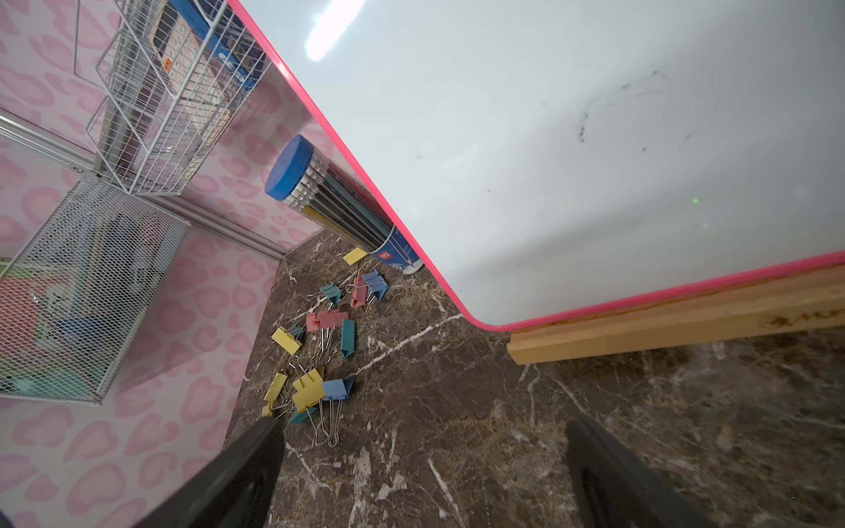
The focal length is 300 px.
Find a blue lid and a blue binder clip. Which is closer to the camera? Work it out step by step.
Blue lid: pixel (292, 163), depth ≈ 28.3 cm
Blue binder clip: pixel (376, 284), depth ≈ 44.5 cm
Compare the depths: 28.3 < 44.5
Closer to the camera: blue lid
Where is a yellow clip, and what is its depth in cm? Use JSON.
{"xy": [283, 338], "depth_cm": 53.9}
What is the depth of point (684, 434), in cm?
18.4
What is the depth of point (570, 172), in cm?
15.1
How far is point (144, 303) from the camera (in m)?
0.56
